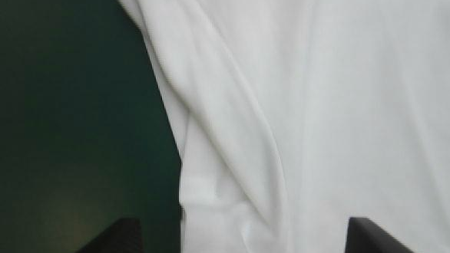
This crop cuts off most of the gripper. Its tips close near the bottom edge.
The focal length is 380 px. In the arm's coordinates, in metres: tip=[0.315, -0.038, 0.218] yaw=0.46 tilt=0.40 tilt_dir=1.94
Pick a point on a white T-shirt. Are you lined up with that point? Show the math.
White T-shirt: at (326, 101)
Spot straight below the gripper: (237, 198)
Offset right in the image ≈ 0.061 m
Offset up in the image ≈ 0.063 m
Image right, in the arm's axes = (cos(yaw), sin(yaw)) = (cos(0.46), sin(0.46)) = (0.896, 0.444)
Image up, in the arm's axes = (-sin(yaw), cos(yaw)) = (-0.444, 0.896)
Move = offset right * image right + offset up * image up = 0.061 * (0.896, 0.444) + 0.063 * (-0.444, 0.896) = (0.027, 0.084) m
Goal = tip + move = (0.315, -0.038) + (0.027, 0.084) = (0.342, 0.046) m
Length of the move = sqrt(0.027^2 + 0.084^2) = 0.088 m
Lined up (within 0.02 m)? 0.088 >= 0.02, so no
